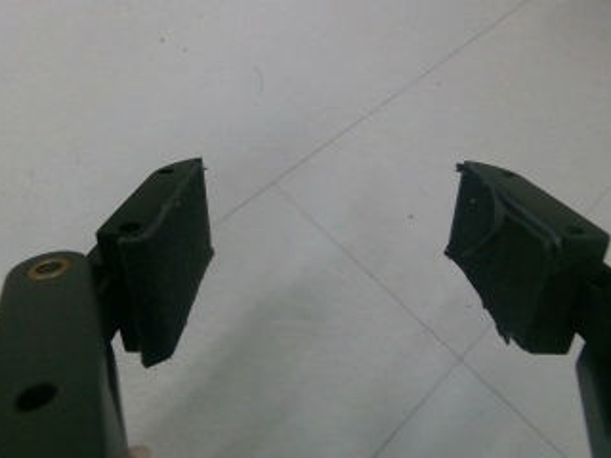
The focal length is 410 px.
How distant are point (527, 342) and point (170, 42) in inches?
7.80

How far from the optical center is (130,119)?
0.576 ft

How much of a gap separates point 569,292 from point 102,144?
167 mm

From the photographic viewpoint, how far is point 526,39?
0.681 ft

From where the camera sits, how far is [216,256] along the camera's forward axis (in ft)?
0.469

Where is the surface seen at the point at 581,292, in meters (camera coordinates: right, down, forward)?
(0.051, 0.012, 0.076)

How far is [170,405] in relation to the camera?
11.9cm

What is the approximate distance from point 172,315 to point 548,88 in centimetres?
19.3

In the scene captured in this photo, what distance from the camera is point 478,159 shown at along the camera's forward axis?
0.169m

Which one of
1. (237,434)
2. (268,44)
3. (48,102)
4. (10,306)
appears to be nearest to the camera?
(10,306)

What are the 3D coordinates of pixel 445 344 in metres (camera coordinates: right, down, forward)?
(0.044, 0.036, 0.130)

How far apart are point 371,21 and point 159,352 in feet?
0.638

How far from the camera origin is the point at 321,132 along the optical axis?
0.174 meters

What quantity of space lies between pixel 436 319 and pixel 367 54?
132 mm

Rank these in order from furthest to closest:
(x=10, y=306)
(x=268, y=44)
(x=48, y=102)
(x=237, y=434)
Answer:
1. (x=268, y=44)
2. (x=48, y=102)
3. (x=237, y=434)
4. (x=10, y=306)

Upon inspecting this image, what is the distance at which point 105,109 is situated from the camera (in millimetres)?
178

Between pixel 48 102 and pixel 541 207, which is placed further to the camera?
pixel 48 102

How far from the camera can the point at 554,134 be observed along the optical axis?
0.576 feet

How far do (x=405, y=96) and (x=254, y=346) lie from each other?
0.127 metres

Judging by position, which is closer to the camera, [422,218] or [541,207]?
[541,207]

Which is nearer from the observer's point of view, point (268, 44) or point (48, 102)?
point (48, 102)

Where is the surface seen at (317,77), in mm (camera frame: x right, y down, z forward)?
(6, -70, 190)

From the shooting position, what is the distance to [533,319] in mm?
80
